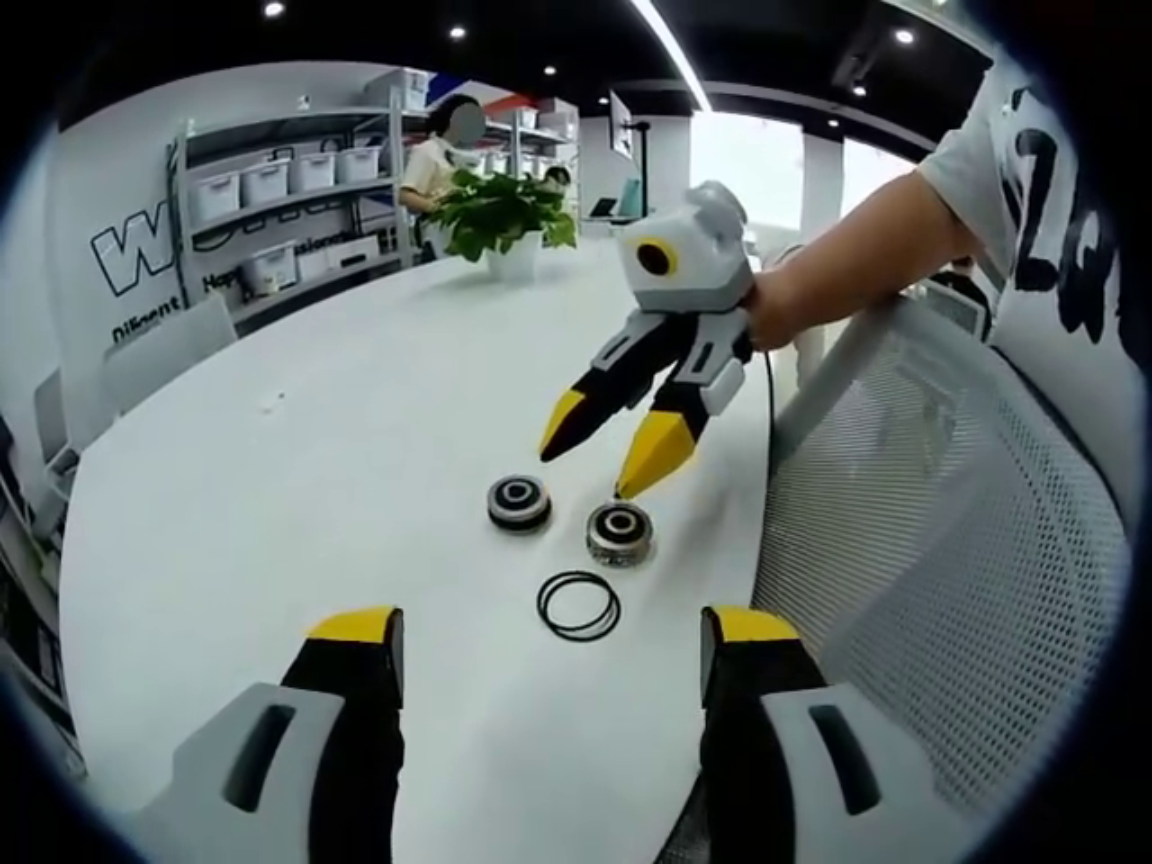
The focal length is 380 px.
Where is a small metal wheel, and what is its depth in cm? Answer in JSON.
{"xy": [517, 499], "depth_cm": 24.9}
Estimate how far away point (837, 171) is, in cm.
325.3
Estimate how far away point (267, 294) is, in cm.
159.2
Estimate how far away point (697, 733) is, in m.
0.138
